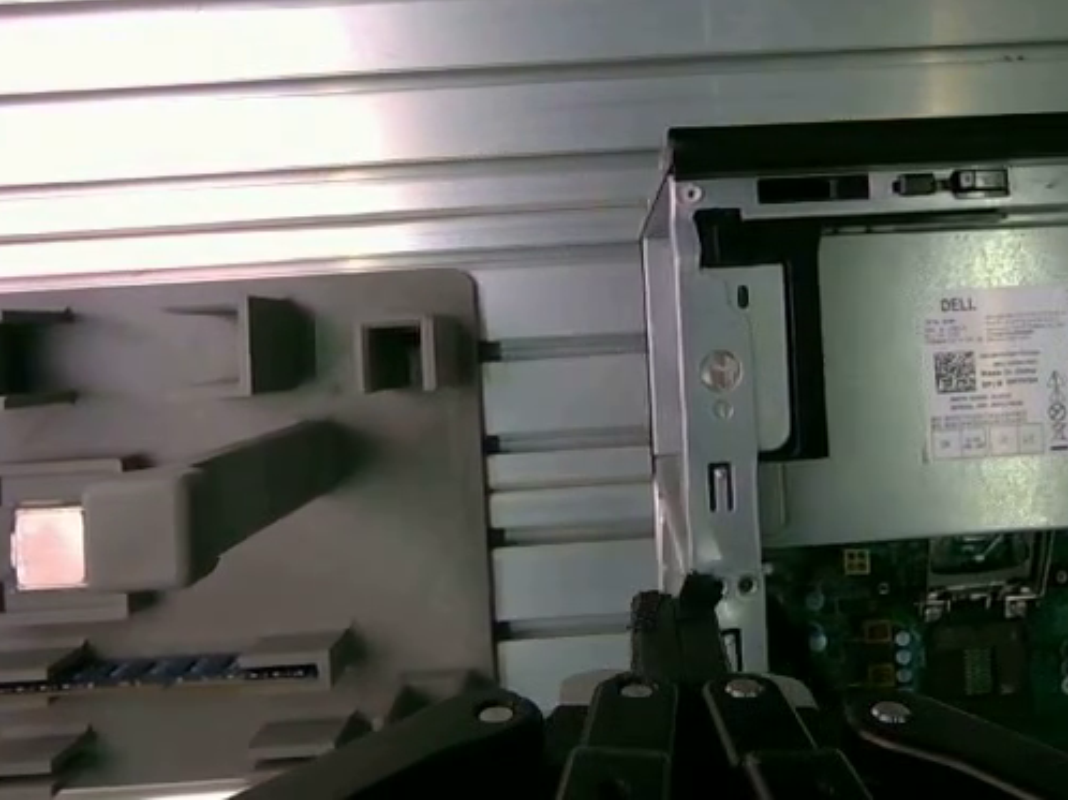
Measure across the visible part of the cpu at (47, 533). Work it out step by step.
Actual span: about 3.5 cm
Edges: (46, 504), (50, 589)
Apparent span = sqrt((50 - 46)^2 + (589 - 504)^2) = 85 px
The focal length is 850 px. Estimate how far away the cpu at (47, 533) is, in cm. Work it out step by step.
Distance from the camera = focal length * actual span / apparent span = 850 * 3.5 / 85 = 35.0 cm
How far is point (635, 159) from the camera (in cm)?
37.0
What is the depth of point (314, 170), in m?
0.37
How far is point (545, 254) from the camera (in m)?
0.37
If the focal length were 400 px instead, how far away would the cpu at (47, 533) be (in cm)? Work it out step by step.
Distance from the camera = focal length * actual span / apparent span = 400 * 3.5 / 85 = 16.5 cm
